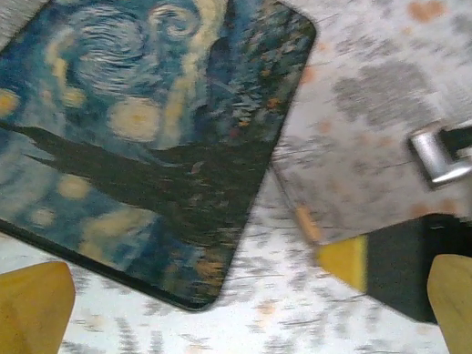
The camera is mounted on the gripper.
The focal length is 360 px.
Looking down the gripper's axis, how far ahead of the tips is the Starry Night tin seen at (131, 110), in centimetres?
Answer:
Still 13.7 cm.
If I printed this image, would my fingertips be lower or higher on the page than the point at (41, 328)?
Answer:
The fingertips are higher in the image.
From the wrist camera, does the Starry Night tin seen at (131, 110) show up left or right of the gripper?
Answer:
Left, that's it.
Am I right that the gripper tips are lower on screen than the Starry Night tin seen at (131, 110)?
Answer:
Yes.
